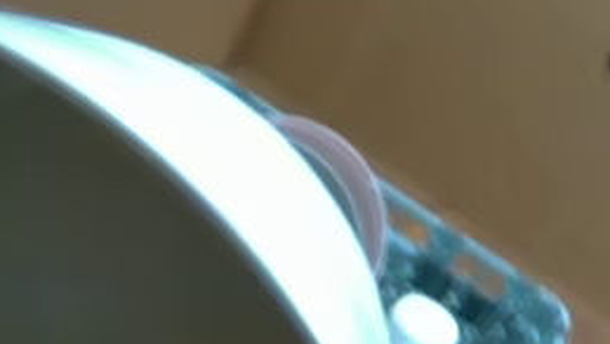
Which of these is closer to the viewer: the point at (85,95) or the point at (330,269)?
point at (85,95)
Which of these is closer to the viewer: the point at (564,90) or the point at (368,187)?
point at (368,187)
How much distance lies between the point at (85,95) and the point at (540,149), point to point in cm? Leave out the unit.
103.7
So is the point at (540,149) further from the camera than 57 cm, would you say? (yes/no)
yes
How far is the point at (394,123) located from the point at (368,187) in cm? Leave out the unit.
53.7
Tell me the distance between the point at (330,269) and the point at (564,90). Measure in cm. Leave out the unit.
98.7
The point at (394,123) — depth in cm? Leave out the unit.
113.2
